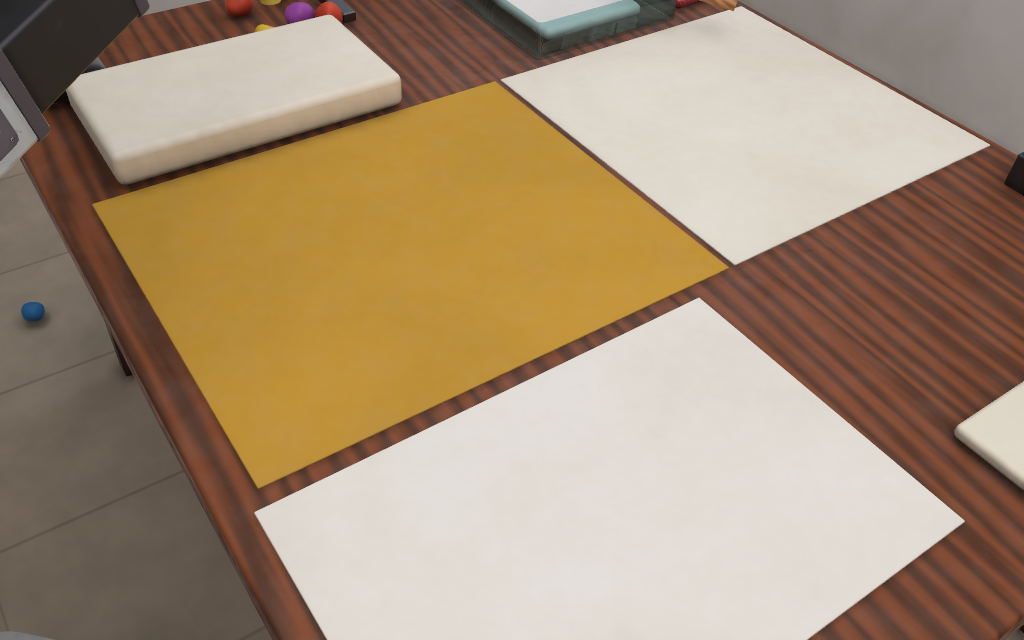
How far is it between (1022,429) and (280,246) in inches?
35.92

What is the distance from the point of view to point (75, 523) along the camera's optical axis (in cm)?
176.6

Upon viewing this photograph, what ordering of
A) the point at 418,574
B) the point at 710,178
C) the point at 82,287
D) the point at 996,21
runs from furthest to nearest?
the point at 996,21, the point at 82,287, the point at 710,178, the point at 418,574

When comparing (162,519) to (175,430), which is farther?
(162,519)

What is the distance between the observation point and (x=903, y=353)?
3.715 ft

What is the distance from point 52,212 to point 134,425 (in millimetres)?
786

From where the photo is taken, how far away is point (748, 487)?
97.4 centimetres

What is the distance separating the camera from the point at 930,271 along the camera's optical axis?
4.093 feet

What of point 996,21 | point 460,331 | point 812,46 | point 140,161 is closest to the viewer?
point 460,331

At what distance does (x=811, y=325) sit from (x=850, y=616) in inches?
15.68

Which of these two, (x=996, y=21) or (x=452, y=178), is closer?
(x=452, y=178)

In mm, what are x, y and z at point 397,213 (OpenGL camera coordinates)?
(-158, 147, -1286)

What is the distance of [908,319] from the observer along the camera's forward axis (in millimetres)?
1177

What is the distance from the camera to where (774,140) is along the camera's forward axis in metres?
1.46

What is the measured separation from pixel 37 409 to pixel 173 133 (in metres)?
0.95

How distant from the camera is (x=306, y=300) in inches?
45.35

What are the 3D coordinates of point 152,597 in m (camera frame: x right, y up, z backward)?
(-0.640, -0.494, -1.663)

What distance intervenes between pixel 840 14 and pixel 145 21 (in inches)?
92.19

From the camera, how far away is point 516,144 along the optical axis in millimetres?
1422

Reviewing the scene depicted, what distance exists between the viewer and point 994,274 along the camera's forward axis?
1249 mm

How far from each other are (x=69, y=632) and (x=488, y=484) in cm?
104.8

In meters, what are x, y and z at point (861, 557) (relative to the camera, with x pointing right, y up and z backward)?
(0.343, -0.233, -0.918)

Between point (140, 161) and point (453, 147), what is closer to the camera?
point (140, 161)
